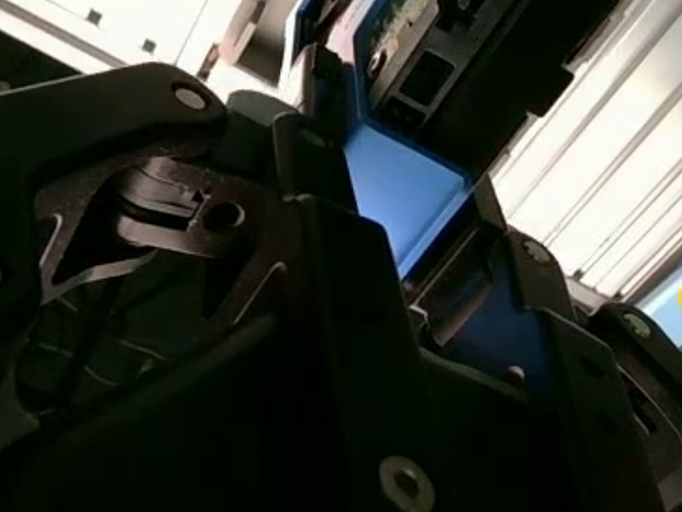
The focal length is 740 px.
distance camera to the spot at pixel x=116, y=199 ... 4.1 inches
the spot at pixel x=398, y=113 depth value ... 5.0 inches
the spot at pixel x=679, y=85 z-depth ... 19.1 inches
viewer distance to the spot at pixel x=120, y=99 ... 3.9 inches
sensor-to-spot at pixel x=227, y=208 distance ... 4.4 inches
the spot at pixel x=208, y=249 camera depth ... 4.4 inches
